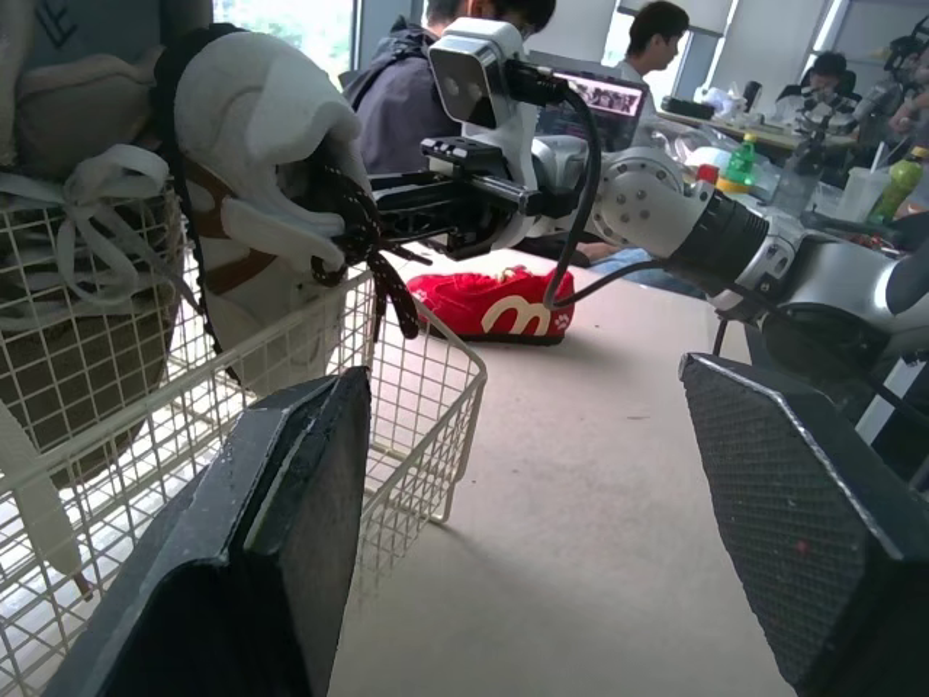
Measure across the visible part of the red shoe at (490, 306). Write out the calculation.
Physical span ~ 5.6 cm
Edge pixels: (488, 340), (492, 278)
Span in the image = sqrt((492 - 488)**2 + (340 - 278)**2) = 62 px
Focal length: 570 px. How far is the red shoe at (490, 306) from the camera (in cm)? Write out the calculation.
Depth = focal length * physical span / span in the image = 570 * 5.6 / 62 = 51.5 cm
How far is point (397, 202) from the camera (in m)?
0.266
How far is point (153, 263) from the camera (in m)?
0.214
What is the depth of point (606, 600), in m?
0.302
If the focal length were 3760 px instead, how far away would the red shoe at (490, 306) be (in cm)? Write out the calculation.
Depth = focal length * physical span / span in the image = 3760 * 5.6 / 62 = 339.6 cm
